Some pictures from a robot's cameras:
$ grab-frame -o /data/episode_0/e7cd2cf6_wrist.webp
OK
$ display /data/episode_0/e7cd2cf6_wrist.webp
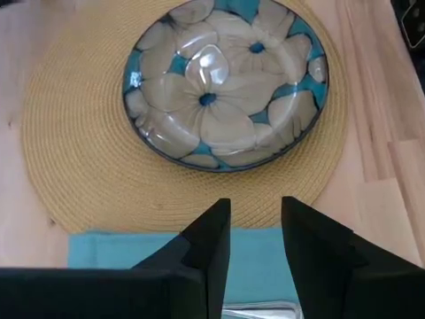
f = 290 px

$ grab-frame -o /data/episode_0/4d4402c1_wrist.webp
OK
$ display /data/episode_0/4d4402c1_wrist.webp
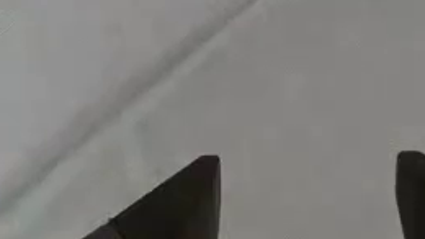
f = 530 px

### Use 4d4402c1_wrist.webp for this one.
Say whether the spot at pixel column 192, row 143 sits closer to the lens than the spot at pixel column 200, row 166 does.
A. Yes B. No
B.

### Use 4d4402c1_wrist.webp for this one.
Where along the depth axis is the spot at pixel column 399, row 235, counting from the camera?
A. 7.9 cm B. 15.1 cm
B.

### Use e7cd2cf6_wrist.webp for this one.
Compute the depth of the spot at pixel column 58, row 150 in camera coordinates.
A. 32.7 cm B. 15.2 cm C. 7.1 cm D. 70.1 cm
A.

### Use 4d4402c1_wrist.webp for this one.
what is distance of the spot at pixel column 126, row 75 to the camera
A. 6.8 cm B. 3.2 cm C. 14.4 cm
C.

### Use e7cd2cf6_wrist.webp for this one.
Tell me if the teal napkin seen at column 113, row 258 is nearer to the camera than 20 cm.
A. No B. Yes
A.

